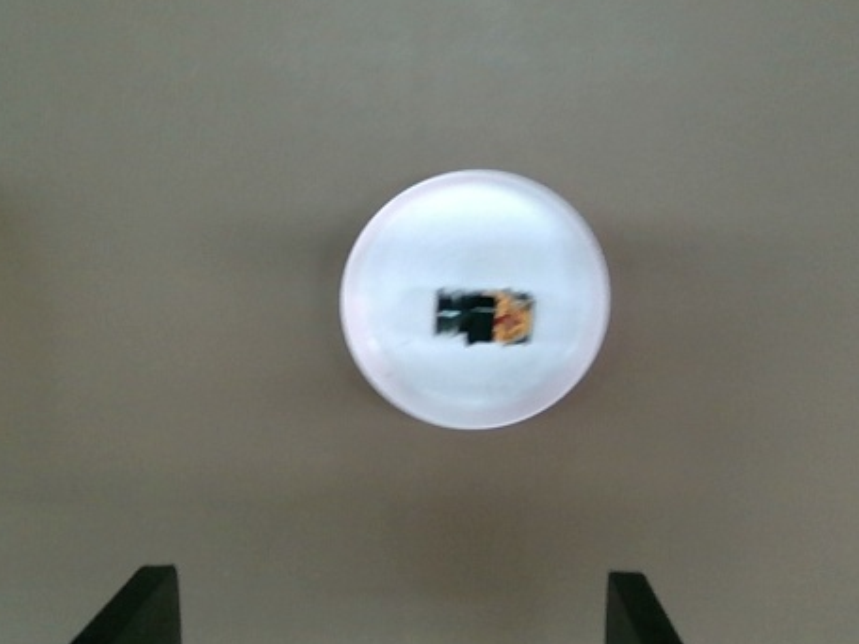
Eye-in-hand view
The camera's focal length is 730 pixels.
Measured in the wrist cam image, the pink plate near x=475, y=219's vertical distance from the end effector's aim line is four inches up.
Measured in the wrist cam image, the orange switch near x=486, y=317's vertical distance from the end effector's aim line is one inch up.
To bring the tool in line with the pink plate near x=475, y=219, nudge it right.
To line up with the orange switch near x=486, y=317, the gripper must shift right.
